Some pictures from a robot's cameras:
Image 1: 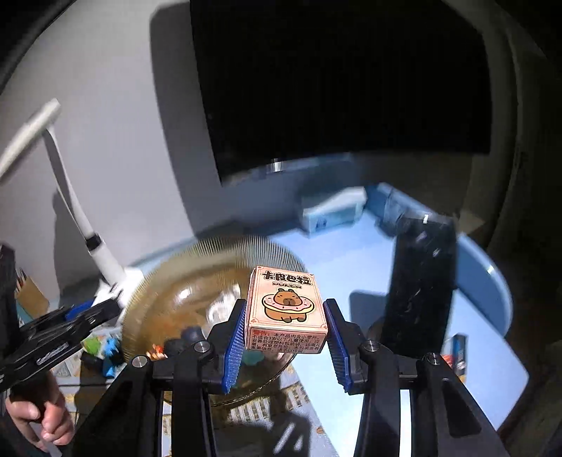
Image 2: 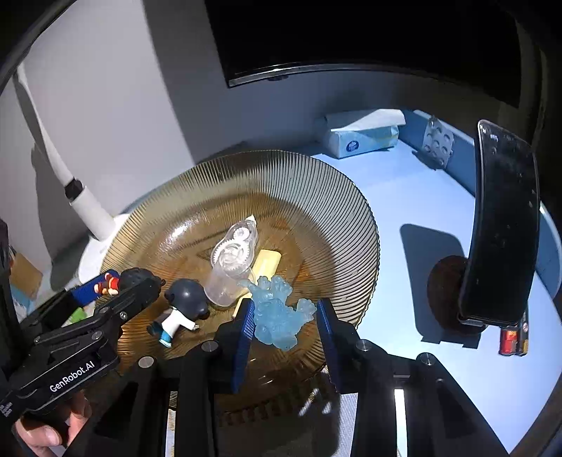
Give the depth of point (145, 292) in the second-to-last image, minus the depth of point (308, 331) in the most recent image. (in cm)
11.3 cm
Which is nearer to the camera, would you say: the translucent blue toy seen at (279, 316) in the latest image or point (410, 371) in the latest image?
Point (410, 371) in the latest image
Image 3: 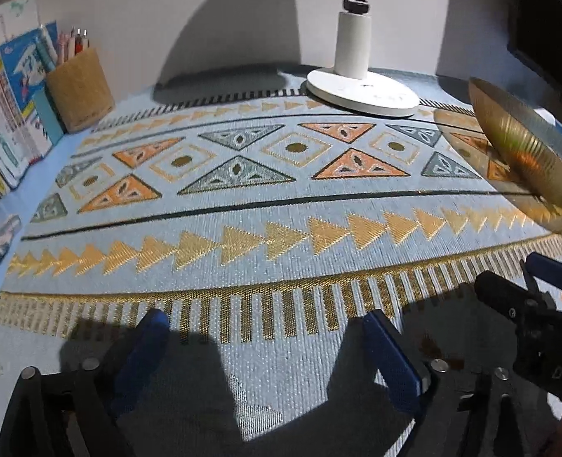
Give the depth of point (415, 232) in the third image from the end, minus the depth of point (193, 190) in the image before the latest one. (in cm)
-5.7 cm
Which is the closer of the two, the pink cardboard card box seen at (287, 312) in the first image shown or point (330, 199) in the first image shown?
The pink cardboard card box seen at (287, 312) in the first image shown
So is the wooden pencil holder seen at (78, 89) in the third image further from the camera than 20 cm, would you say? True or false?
True
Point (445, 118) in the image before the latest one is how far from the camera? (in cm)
40.2 cm
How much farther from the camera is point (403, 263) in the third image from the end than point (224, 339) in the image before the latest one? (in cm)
11.7 cm
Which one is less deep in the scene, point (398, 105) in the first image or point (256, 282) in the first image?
Point (256, 282) in the first image
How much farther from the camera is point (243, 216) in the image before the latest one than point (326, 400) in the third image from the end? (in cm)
6.9 cm
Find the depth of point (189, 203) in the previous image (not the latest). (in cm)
26.0 cm
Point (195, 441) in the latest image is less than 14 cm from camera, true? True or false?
True
